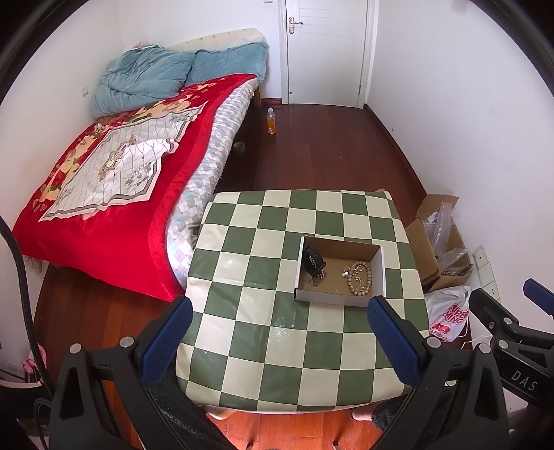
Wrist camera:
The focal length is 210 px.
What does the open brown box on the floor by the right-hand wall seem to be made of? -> Brown cardboard
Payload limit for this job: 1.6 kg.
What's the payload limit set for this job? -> The payload limit is 1.6 kg.
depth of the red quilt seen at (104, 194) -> 60.9 cm or so.
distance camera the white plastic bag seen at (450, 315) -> Depth: 58.3 cm.
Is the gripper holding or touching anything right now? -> No, the gripper isn't holding or touching anything.
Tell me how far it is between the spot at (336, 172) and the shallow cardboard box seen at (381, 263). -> I'd say 103.3 cm.
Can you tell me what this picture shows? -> Black robot arms reach in around a green-and-cream checkered table with an open box holding a dark object and a string of beads, in a white-walled room with a red-covered bed on the left and a white door at the back.
